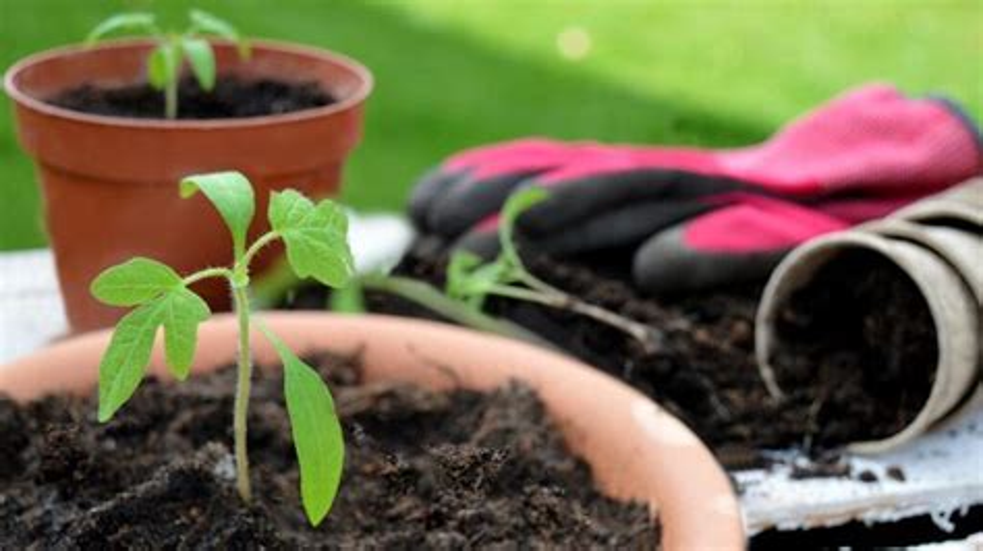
Input: Measure the width of the small green sprout located at (187, 313) from the image. Use m. Roughly is fine.
Output: Approximately 0.05 metres.
